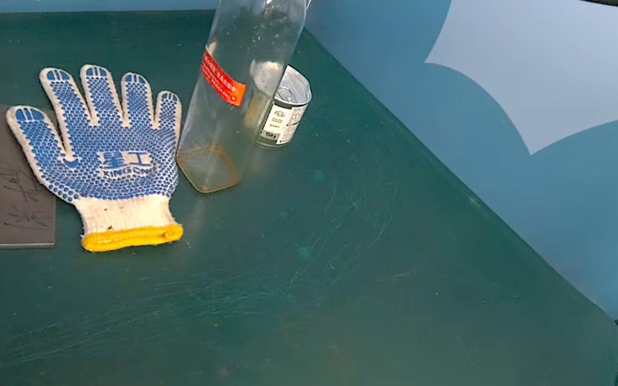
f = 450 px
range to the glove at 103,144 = 0.406 m.
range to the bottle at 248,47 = 0.338 m.
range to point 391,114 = 0.673 m.
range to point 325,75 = 0.663 m.
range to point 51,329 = 0.310 m.
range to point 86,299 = 0.329 m.
